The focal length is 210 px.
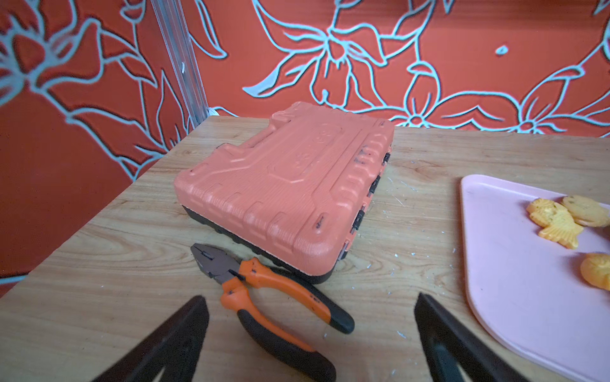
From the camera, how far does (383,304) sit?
0.615ft

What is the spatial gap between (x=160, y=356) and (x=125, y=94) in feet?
1.37

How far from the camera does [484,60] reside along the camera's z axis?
0.41 m

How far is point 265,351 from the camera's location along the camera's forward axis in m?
0.16

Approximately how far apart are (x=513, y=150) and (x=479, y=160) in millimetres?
91

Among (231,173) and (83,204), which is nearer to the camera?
(231,173)

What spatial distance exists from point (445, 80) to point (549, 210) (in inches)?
11.52

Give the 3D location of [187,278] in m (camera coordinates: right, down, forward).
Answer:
(-0.116, 0.084, 0.205)

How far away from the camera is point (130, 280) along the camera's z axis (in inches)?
8.03

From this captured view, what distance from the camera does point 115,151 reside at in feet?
1.10

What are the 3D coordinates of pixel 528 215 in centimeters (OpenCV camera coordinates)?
(27.0, 3.6, 26.1)

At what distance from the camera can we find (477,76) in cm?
42.2

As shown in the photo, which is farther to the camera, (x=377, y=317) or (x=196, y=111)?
(x=196, y=111)

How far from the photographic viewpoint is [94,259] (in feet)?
0.73

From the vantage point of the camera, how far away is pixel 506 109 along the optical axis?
17.83 inches

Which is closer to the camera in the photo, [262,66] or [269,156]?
[269,156]

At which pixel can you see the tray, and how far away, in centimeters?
(511, 264), 21.3 centimeters

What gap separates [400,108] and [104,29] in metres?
0.53
